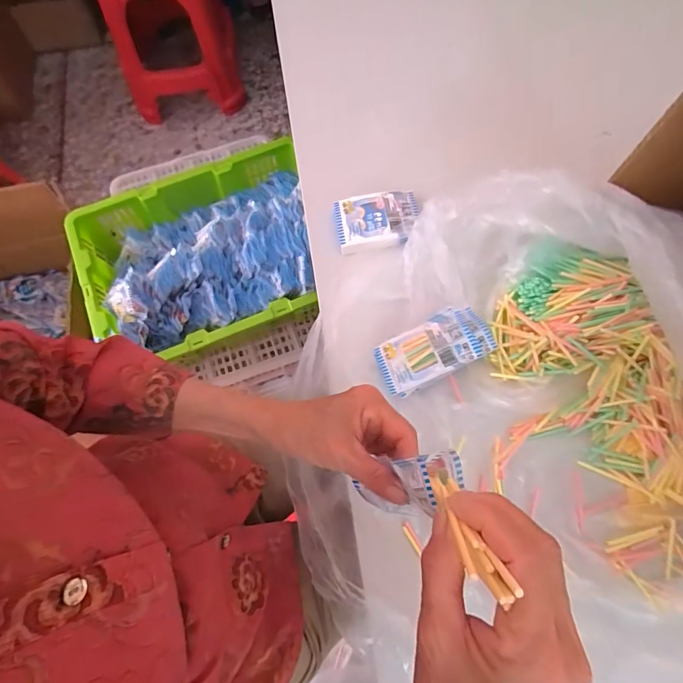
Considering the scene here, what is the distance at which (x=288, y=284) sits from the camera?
0.72 m

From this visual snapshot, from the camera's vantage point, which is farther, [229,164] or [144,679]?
[229,164]

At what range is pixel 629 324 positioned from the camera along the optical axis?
1.459 feet

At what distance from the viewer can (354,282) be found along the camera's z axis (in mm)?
509

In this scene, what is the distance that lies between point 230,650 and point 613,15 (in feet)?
4.24

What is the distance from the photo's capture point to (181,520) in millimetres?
367

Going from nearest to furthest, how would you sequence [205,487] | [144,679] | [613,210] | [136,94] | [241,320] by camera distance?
[144,679]
[613,210]
[205,487]
[241,320]
[136,94]

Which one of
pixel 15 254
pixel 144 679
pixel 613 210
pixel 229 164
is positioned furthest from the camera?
pixel 15 254

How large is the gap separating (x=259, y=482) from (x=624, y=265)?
1.632 feet

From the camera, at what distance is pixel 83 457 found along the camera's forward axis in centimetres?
26.4

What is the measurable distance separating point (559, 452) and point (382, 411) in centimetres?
25.9

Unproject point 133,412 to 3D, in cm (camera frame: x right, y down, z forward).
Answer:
(-17.5, 6.0, 33.3)

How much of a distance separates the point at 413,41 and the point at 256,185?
2.407 ft

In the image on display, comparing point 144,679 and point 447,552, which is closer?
point 447,552

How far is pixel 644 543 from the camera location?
1.378 ft

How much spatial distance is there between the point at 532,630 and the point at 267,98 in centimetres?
163.2

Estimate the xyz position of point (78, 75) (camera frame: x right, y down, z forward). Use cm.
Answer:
(-95.9, -95.8, 149.4)

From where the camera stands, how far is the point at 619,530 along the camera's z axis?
423 mm

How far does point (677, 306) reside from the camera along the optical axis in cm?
34.5

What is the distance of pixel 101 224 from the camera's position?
803 millimetres

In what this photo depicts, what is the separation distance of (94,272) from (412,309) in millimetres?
609

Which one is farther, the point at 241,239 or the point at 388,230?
the point at 241,239

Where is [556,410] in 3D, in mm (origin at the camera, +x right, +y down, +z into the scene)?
(236, 78, 460)
